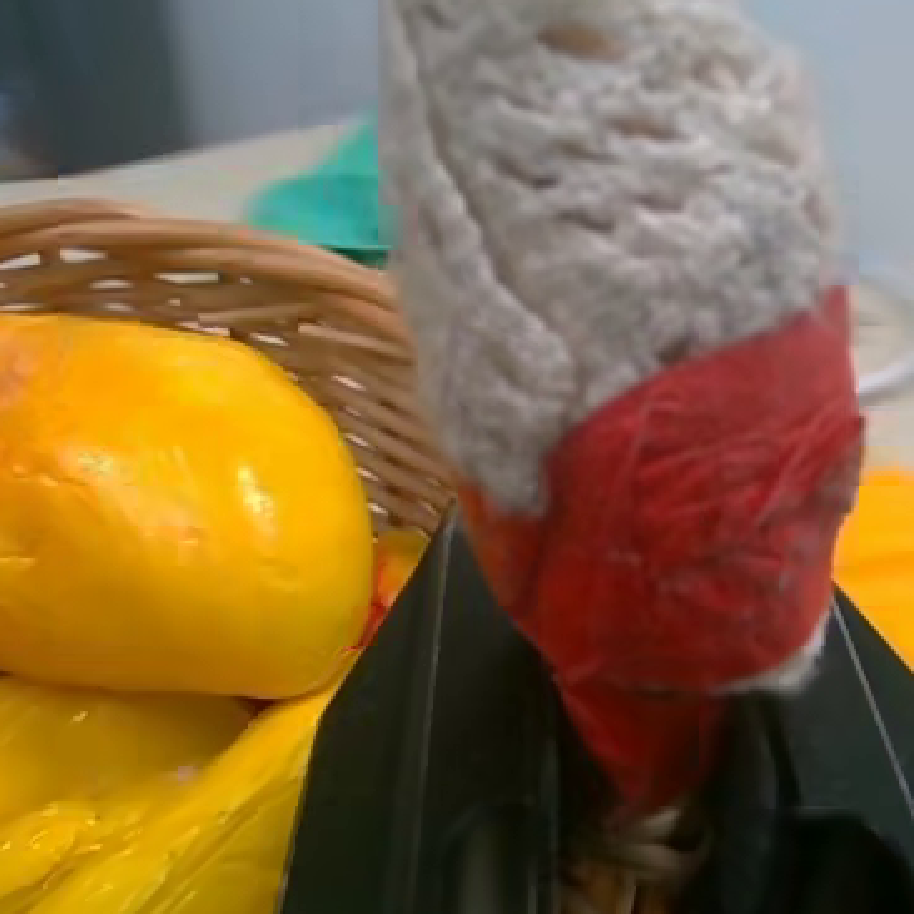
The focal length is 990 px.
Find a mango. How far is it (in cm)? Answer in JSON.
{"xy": [78, 502], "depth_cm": 13.6}
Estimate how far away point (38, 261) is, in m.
0.195
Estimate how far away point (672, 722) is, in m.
0.062
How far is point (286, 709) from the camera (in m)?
0.147
